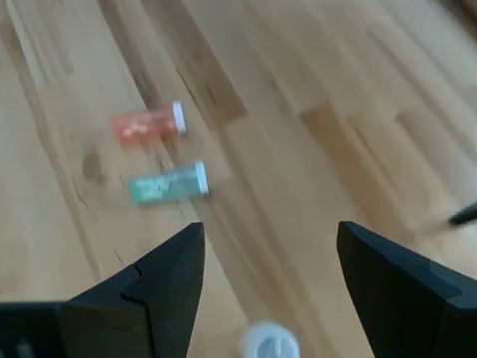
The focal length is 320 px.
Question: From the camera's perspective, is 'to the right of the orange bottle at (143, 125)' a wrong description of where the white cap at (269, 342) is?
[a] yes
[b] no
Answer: b

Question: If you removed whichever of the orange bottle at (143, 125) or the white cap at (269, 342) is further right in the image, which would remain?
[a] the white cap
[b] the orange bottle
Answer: b

